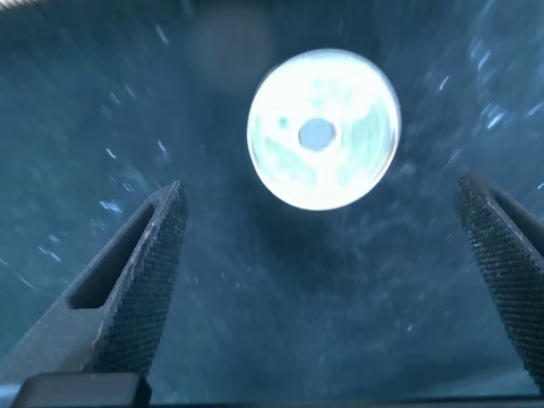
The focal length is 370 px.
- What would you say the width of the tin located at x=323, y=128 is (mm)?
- 66 mm
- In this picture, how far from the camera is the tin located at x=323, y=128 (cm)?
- 16 cm
